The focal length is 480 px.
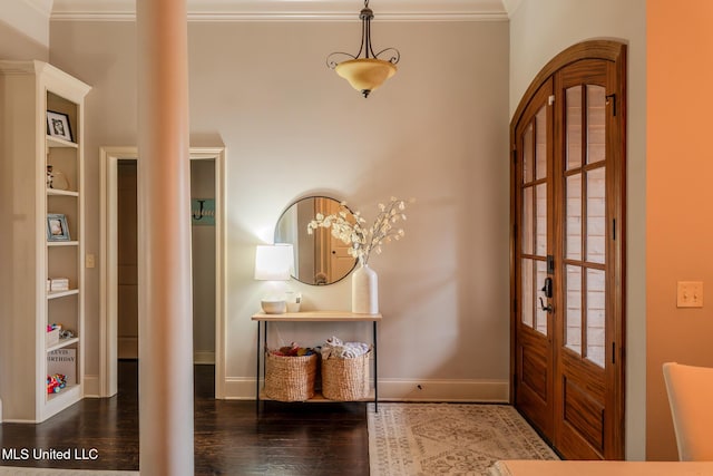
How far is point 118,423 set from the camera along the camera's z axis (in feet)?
11.3

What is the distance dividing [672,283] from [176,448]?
2232 millimetres

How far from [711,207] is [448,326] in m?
2.28

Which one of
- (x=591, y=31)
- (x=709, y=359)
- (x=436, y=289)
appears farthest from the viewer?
(x=436, y=289)

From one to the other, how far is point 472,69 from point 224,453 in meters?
3.43

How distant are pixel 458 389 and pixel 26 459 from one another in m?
3.05

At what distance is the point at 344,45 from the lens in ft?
13.1

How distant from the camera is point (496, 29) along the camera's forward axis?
3.97 meters

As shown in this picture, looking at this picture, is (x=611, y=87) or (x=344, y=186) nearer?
(x=611, y=87)

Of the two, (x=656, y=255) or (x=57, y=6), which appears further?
(x=57, y=6)

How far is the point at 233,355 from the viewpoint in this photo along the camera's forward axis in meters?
4.01

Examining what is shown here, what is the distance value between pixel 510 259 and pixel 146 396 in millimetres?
2901

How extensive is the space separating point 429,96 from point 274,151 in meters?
1.37

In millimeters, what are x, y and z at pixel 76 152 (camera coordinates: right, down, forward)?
(-2326, -712, 3959)

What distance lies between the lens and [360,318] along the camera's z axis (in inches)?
145

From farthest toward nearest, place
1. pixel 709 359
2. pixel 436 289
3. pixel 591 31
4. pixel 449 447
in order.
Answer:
pixel 436 289 > pixel 449 447 > pixel 591 31 > pixel 709 359

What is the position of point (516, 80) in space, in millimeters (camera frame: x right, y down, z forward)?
(1279, -1257, 3814)

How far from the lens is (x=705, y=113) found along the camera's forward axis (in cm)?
201

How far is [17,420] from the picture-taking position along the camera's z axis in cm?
344

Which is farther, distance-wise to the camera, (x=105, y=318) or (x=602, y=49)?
(x=105, y=318)

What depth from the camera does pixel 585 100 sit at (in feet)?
8.54

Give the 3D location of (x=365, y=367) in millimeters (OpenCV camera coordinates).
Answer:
(73, 994, 3668)

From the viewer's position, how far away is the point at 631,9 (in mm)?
2121
